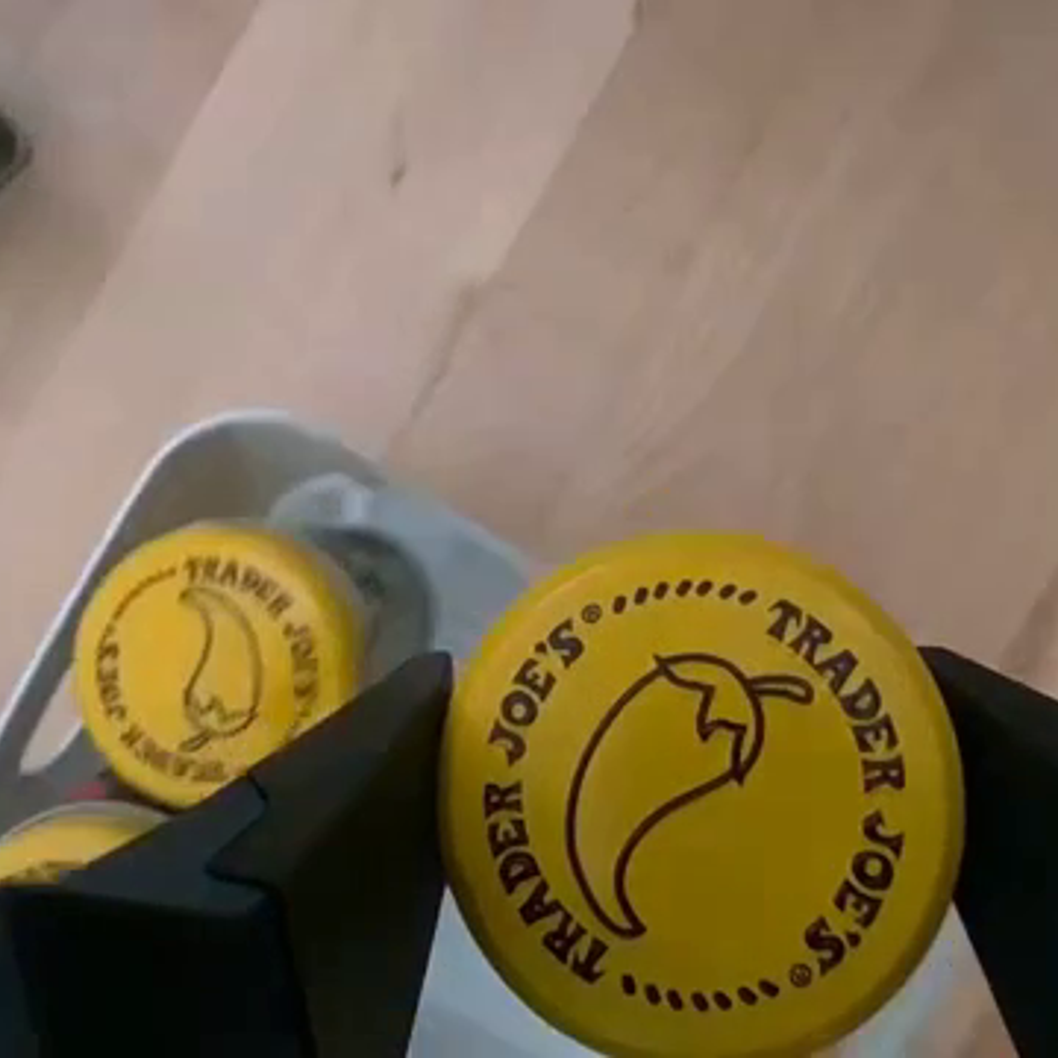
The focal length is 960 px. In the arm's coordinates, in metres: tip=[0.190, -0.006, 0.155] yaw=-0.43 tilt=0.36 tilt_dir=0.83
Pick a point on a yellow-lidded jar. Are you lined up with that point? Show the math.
Yellow-lidded jar: pixel (700, 794)
Where the gripper would land: (671, 705)
Gap right in the picture ~ -0.002 m
Gap up in the picture ~ -0.002 m
Picture right, in the arm's axes = (cos(yaw), sin(yaw)) = (cos(-0.43), sin(-0.43)) = (0.909, -0.417)
Picture up, in the arm's axes = (-sin(yaw), cos(yaw)) = (0.417, 0.909)
Move = gap right * picture right + gap up * picture up = -0.002 * (0.909, -0.417) + (-0.002) * (0.417, 0.909) = (-0.003, -0.001) m
Goal = tip + move = (0.190, -0.006) + (-0.003, -0.001) = (0.187, -0.007) m
Distance to move = sqrt((-0.003)**2 + (-0.001)**2) = 0.003 m
Lined up (within 0.02 m)? 0.003 < 0.02, so yes
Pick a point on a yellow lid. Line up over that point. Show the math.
Yellow lid: pixel (515, 880)
Where the gripper would land: (671, 705)
Gap right in the picture ~ -0.018 m
Gap up in the picture ~ -0.011 m
Picture right, in the arm's axes = (cos(yaw), sin(yaw)) = (cos(-0.43), sin(-0.43)) = (0.909, -0.417)
Picture up, in the arm's axes = (-sin(yaw), cos(yaw)) = (0.417, 0.909)
Move = gap right * picture right + gap up * picture up = -0.018 * (0.909, -0.417) + (-0.011) * (0.417, 0.909) = (-0.021, -0.002) m
Goal = tip + move = (0.190, -0.006) + (-0.021, -0.002) = (0.169, -0.008) m
Distance to move = sqrt((-0.021)**2 + (-0.002)**2) = 0.021 m
Lined up already (within 0.02 m)? 0.021 >= 0.02, so no
